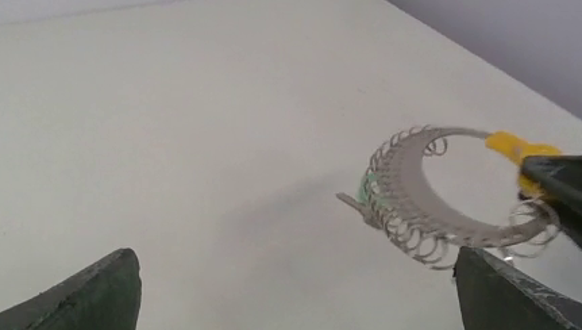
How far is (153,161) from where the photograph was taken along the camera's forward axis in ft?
1.654

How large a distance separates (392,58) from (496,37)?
20.4 centimetres

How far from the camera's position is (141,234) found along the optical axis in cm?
43.6

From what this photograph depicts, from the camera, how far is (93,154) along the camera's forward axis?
49.7 cm

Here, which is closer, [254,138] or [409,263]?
[409,263]

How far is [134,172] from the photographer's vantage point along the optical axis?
0.489m

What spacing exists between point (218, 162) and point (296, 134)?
0.311 ft

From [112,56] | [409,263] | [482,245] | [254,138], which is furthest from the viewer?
[112,56]

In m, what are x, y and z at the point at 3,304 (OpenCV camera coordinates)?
(-0.182, 0.089, 0.367)

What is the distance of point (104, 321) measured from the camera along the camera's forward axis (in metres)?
0.121

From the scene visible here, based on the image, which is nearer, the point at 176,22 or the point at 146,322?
the point at 146,322

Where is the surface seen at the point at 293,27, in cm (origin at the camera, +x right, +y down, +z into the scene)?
(0.4, -17.8, 77.1)

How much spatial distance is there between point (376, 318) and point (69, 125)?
0.314 meters

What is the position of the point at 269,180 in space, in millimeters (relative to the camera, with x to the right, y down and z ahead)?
(-19, 14, 515)

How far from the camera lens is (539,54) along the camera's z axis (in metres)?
0.816

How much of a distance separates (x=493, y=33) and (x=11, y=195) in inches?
27.23

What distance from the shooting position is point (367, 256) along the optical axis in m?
0.464

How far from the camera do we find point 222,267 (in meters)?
0.427

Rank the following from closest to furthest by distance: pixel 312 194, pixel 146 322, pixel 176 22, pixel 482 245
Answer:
pixel 482 245, pixel 146 322, pixel 312 194, pixel 176 22

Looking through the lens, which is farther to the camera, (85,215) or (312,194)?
(312,194)

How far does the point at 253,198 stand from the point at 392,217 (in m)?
0.211

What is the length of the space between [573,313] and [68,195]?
41.9 centimetres

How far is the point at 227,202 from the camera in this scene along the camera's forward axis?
48.3 cm
